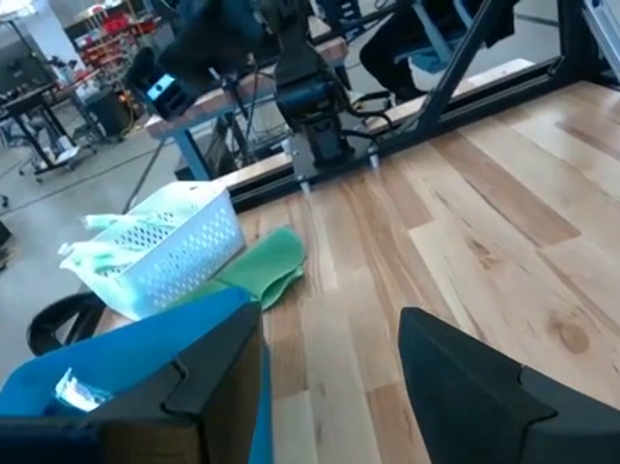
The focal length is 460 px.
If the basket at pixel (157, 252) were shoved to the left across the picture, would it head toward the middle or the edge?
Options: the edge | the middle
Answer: the edge
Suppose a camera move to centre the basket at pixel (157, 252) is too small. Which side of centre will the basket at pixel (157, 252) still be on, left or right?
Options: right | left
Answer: left
